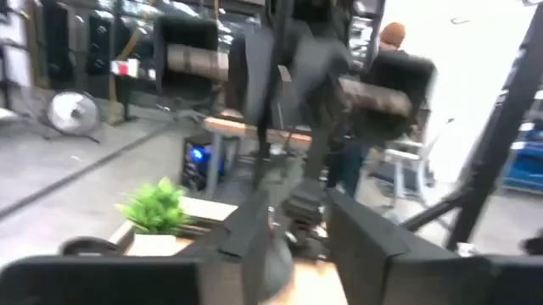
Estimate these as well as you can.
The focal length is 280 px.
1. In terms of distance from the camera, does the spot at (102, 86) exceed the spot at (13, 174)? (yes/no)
Yes.
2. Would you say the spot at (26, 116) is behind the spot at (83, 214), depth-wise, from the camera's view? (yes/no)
Yes.
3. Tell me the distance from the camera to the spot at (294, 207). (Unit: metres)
About 0.62 meters.
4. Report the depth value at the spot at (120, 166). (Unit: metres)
About 3.03 meters.
